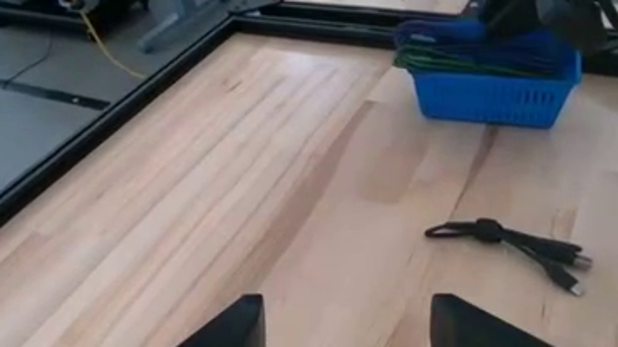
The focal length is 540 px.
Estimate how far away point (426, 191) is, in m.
0.474
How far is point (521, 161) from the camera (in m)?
0.487
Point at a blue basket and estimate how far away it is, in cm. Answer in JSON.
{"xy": [474, 98], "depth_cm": 51.2}
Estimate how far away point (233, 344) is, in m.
0.081
